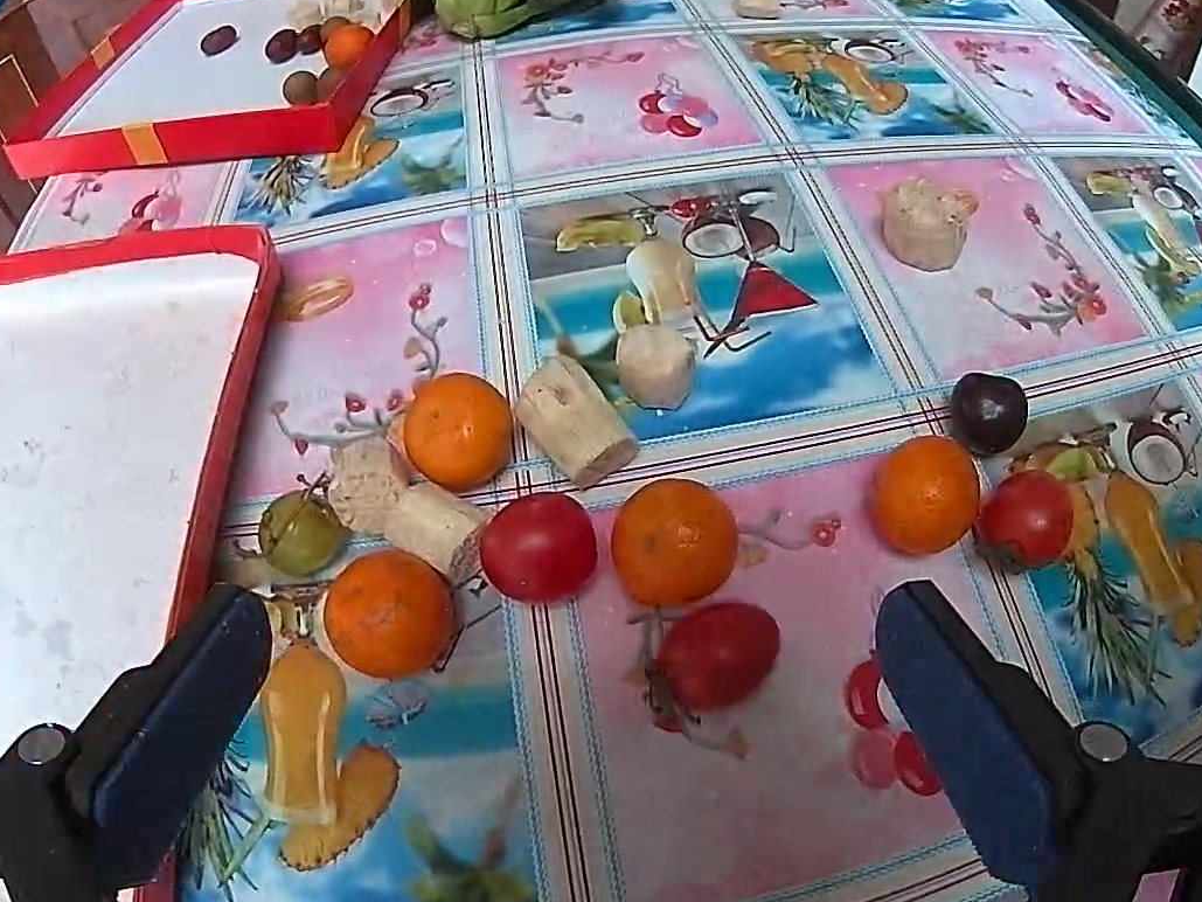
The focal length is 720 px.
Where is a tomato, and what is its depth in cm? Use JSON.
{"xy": [539, 553], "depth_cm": 19.1}
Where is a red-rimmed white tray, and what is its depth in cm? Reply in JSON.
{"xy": [20, 542], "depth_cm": 21.8}
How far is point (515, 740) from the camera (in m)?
0.183
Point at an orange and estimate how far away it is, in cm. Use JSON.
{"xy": [675, 532], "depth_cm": 18.8}
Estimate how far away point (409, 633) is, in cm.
18.0
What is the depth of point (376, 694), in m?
0.193
